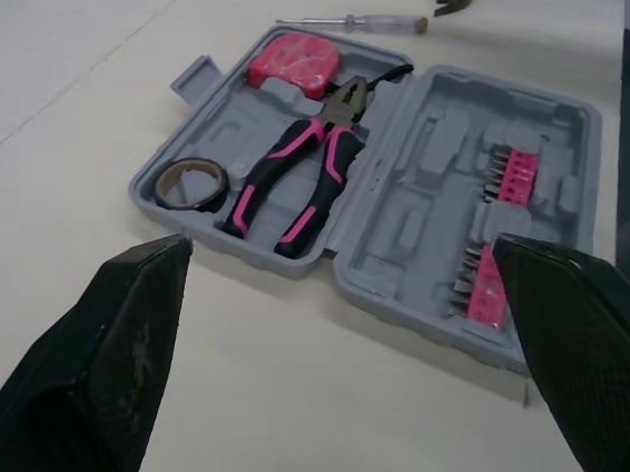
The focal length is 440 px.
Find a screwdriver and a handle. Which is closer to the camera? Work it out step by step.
Screwdriver: at (366, 23), depth ≈ 38.3 cm
Handle: at (342, 148), depth ≈ 26.8 cm
Compare the depths: 26.8 < 38.3
Closer to the camera: handle
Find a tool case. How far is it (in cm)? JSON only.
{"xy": [406, 216], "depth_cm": 24.8}
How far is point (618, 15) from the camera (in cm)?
38.9
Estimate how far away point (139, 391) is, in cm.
7.0
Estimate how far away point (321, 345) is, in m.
0.210
